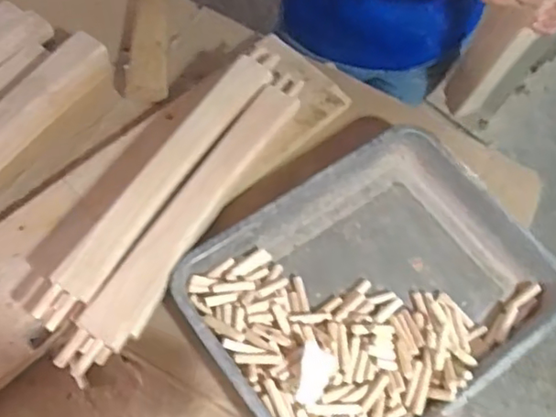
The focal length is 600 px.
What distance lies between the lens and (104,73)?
2.625 ft

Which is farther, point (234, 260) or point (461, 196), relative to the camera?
point (461, 196)

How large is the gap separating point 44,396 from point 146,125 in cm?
34.6

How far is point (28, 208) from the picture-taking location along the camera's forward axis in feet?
2.216

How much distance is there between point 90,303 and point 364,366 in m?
0.296

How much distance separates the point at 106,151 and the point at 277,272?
25.6 centimetres

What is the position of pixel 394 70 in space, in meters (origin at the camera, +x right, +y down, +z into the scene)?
(0.177, -0.213, 0.959)

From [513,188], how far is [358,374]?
0.361m

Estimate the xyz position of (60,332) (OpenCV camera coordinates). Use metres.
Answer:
(-0.235, 0.134, 0.622)

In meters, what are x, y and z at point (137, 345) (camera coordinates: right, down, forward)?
(-0.155, 0.153, 0.646)

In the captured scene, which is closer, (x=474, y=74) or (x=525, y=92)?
(x=474, y=74)

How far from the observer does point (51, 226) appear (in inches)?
26.27

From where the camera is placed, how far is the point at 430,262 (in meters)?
0.748

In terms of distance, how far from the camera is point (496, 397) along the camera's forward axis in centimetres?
154.3

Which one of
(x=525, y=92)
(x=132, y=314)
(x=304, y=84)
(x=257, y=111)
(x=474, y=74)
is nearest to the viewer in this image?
(x=132, y=314)

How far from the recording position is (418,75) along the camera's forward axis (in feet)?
3.298

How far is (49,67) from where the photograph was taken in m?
0.724

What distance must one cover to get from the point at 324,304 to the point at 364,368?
0.084m

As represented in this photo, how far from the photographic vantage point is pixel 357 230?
0.749m

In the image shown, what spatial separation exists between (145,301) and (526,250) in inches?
17.96

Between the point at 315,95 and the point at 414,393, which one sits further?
the point at 315,95

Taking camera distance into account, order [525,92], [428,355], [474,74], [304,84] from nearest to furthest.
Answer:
[428,355]
[304,84]
[474,74]
[525,92]

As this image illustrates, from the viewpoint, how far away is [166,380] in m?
0.635
